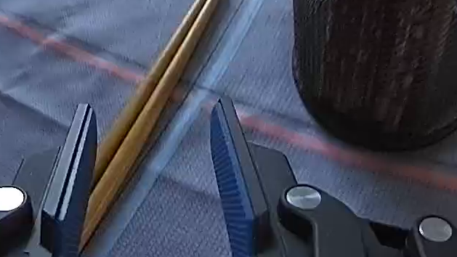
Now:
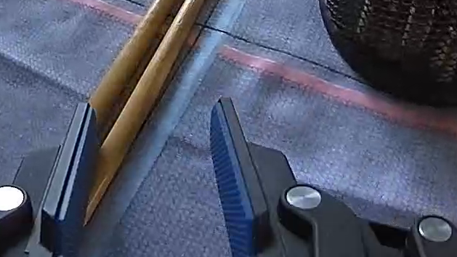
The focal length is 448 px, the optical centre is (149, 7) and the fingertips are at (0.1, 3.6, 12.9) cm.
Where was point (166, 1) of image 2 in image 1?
[162, 63]
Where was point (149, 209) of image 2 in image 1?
[140, 232]
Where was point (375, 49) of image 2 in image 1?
[331, 104]
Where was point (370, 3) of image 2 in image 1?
[325, 66]
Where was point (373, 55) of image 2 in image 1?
[329, 109]
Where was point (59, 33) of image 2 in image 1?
[78, 90]
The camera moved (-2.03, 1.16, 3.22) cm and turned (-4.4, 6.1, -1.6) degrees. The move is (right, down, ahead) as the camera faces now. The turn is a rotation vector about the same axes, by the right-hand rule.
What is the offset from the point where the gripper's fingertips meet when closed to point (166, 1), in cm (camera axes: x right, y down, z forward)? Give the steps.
In image 1: (162, 63)
Lens distortion: small
Corrected for the turn = (162, 63) rotated by (4.4, -6.1, 1.6) degrees = (113, 28)
Shift in x = 113 - 166 = -53 px
Pixels from centre = 113 - 149 = -36 px
Depth = (focal length × move right - pixels from centre × move ahead) / shift = (448 × (-2.03) - (-36) × 3.22) / (-53) = (-909.44 - (-115.92)) / (-53) = -793.52 / (-53) = 15.0 cm
Right of the camera = (x - centre x) × depth / focal length = (166 - 149) × 15.0 / 448 = 0.6 cm
Down from the camera = (y - centre y) × depth / focal length = (1 - 7) × 15.0 / 448 = -0.2 cm
From the fingertips = (right, down, depth) - fingertips = (0.6, -0.2, 15.0) - (0.1, 3.6, 12.9) = (0.5, -3.8, 2.1) cm
Is that point where the fingertips would close? no
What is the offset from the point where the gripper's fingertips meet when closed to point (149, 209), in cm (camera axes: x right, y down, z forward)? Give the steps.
In image 1: (140, 232)
Lens distortion: large, but it mostly cancels out here
Corrected for the turn = (140, 232) rotated by (4.4, -6.1, 1.6) degrees = (87, 191)
Shift in x = 87 - 149 = -62 px
Pixels from centre = 87 - 149 = -62 px
Depth = (focal length × move right - pixels from centre × move ahead) / shift = (448 × (-2.03) - (-62) × 3.22) / (-62) = (-909.44 - (-199.64)) / (-62) = -709.8 / (-62) = 11.4 cm
Right of the camera ≈ 0.0 cm
Down from the camera ≈ 5.6 cm
From the fingertips = (right, down, depth) - fingertips = (0.0, 5.6, 11.4) - (0.1, 3.6, 12.9) = (-0.1, 2.0, -1.5) cm
Is that point where the fingertips would close? maybe
